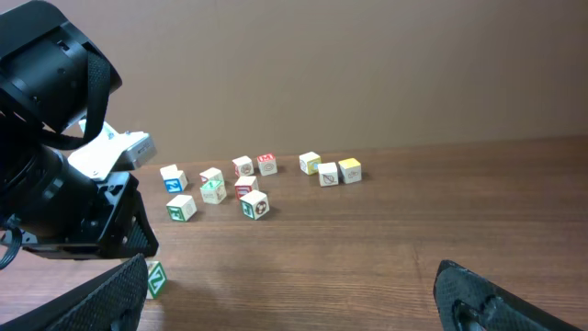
### To start with the leftmost of the two items in the image, which should the arm pick up, the green-lettered cube located at (x=158, y=279) or the pale wooden cube located at (x=254, y=200)?
A) the green-lettered cube B) the pale wooden cube
A

### To slide the pale wooden cube located at (x=254, y=200) toward the green-lettered cube located at (x=158, y=279), which way do I push it, right or left, from the camera's view?
A) right B) left
B

